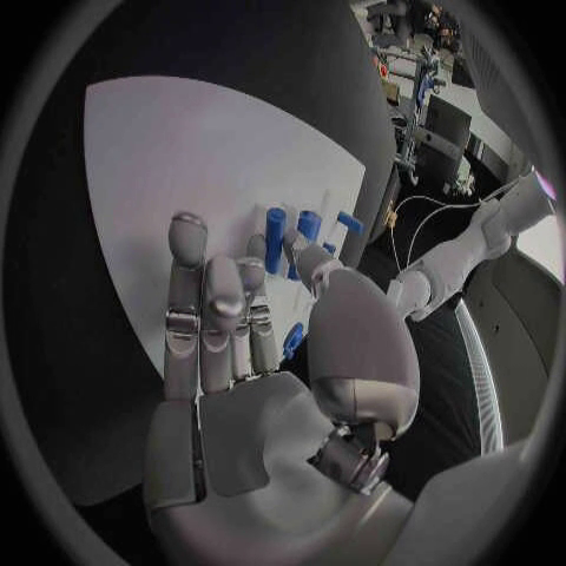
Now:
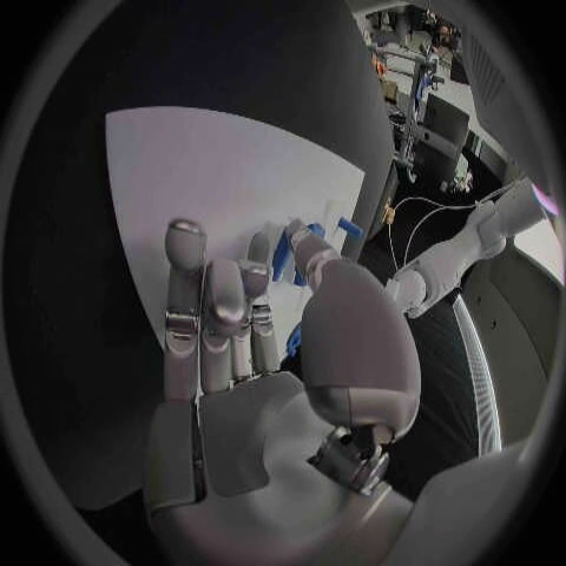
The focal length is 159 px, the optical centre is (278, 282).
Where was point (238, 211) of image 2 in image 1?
[226, 193]
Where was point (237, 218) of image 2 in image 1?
[225, 200]
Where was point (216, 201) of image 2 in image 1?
[200, 179]
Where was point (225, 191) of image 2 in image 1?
[211, 169]
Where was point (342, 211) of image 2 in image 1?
[342, 205]
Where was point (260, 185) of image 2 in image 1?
[250, 166]
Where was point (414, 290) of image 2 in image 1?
[418, 292]
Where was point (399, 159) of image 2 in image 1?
[401, 161]
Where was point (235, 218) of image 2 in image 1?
[222, 200]
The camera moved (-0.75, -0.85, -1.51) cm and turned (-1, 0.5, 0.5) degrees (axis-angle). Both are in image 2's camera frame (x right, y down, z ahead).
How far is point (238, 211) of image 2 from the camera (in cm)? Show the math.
In image 1: (226, 193)
Lens distortion: too large to triangulate
Depth by eye ≈ 11.7 cm
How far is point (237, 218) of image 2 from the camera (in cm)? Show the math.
In image 1: (225, 200)
Lens distortion: too large to triangulate
Depth by eye ≈ 11.9 cm
